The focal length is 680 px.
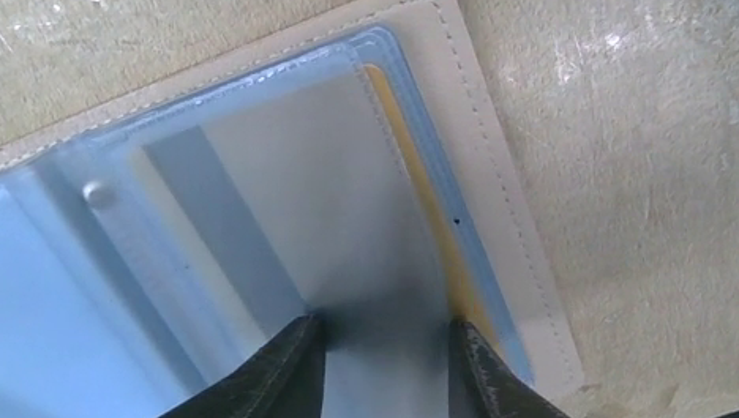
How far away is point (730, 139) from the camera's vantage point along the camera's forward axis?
0.135m

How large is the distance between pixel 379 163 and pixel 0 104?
2.95 inches

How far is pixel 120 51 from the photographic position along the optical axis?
0.434 ft

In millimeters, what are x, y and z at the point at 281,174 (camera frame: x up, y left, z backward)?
(7, 18, -141)

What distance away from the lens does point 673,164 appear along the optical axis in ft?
0.453

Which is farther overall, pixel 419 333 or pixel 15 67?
pixel 419 333

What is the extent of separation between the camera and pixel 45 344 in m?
0.161

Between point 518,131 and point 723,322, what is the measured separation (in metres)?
0.072

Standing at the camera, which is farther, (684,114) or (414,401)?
(414,401)

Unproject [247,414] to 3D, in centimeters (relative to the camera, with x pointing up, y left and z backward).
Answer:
(-2.8, 1.6, -9.2)

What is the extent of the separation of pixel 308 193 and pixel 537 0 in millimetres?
59

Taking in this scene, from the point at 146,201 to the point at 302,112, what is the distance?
0.038 meters

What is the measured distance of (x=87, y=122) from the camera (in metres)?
0.138

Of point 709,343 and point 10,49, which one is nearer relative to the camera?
point 10,49

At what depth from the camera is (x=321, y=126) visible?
13.6cm

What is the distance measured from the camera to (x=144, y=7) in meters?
0.129

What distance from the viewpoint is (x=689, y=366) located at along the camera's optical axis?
0.162 m

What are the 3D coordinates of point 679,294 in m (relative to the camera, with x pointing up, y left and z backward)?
(-0.020, -0.072, -0.152)

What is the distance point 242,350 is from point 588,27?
0.339 feet

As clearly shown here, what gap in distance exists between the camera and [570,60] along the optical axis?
13.0 centimetres

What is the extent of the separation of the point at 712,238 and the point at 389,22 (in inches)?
3.37
